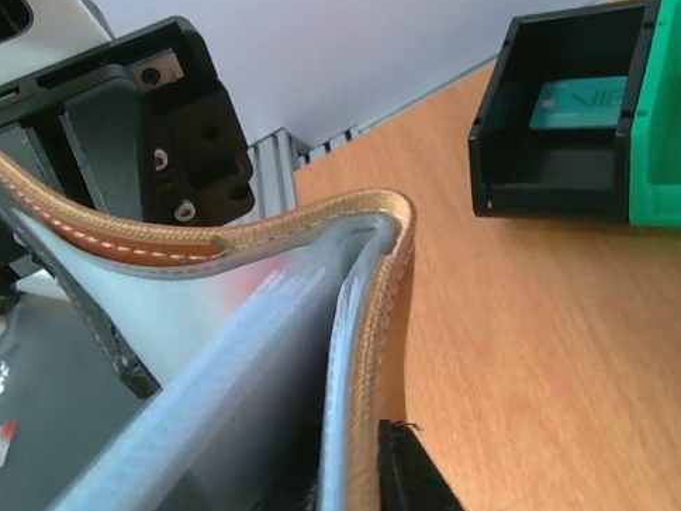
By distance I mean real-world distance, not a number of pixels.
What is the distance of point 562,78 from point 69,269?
1.630 feet

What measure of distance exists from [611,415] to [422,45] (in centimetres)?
47.5

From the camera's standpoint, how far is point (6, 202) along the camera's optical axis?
12.5 cm

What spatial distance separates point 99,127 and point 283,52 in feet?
1.756

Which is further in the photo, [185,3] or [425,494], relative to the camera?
[185,3]

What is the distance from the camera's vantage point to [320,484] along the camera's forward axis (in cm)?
7.1

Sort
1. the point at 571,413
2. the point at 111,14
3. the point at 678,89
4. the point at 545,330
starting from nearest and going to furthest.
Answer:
1. the point at 571,413
2. the point at 545,330
3. the point at 678,89
4. the point at 111,14

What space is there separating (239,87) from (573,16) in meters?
0.383

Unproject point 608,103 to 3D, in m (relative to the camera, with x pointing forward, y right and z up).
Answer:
(0.465, 0.229, 0.130)

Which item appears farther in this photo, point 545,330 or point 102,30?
point 545,330

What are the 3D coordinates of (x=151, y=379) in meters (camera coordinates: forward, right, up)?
(0.125, -0.042, -0.028)

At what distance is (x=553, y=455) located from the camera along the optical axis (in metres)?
0.359

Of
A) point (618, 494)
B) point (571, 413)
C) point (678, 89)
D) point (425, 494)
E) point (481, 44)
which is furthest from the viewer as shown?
point (481, 44)

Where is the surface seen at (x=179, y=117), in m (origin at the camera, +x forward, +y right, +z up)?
(0.183, -0.053, 0.045)

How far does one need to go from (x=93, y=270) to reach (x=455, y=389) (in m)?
0.349

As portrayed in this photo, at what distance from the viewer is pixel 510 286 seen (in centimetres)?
44.1

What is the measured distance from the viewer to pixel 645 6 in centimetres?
42.0

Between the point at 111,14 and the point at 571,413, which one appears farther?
the point at 111,14

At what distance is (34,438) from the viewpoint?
63.7 cm

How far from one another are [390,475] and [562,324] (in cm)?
36.5

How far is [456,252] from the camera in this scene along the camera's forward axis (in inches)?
19.12

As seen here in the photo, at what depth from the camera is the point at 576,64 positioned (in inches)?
19.33

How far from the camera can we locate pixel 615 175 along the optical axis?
1.255 feet
